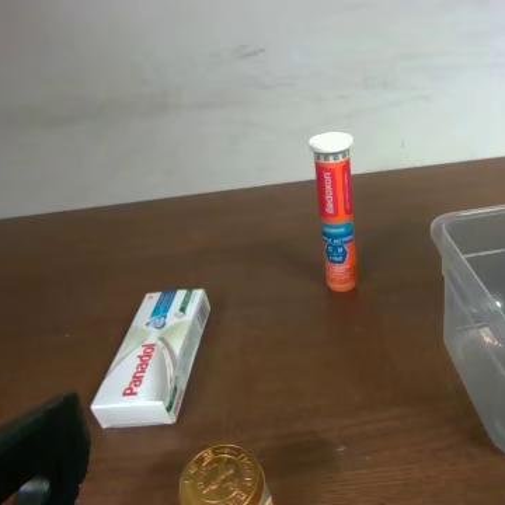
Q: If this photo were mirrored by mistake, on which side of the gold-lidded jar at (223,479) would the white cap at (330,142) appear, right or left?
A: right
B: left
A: B
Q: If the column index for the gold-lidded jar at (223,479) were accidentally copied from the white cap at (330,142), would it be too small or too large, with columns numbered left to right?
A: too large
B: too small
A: A
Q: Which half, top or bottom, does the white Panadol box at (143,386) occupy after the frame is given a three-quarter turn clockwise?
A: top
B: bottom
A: B
